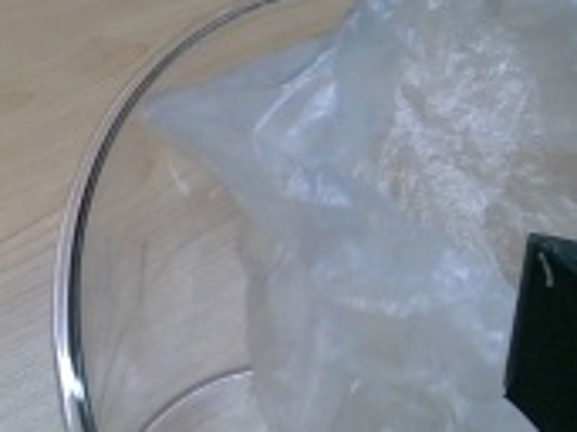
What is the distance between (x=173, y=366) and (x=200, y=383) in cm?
1.1

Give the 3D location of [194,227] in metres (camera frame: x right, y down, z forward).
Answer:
(-0.040, 0.005, 0.300)

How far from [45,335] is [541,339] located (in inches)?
8.27

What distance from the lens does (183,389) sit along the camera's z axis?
25.6 centimetres

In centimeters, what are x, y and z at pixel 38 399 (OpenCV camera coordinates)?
(-8.5, 6.3, 23.8)

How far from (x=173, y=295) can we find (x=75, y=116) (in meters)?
0.10

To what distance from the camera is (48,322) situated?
25.9cm

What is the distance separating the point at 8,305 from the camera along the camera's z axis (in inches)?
10.10

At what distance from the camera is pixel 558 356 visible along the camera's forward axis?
3.00 inches

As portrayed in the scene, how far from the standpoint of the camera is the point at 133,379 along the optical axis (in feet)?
0.83

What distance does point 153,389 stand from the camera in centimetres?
25.3

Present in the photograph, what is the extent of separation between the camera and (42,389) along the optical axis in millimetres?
241

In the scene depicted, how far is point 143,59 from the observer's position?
359mm

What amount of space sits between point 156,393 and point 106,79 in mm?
162

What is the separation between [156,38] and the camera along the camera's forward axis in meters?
0.37

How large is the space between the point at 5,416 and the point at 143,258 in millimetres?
82

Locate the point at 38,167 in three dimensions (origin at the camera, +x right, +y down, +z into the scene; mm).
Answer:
(-106, -21, 300)

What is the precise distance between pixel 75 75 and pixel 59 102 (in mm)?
20
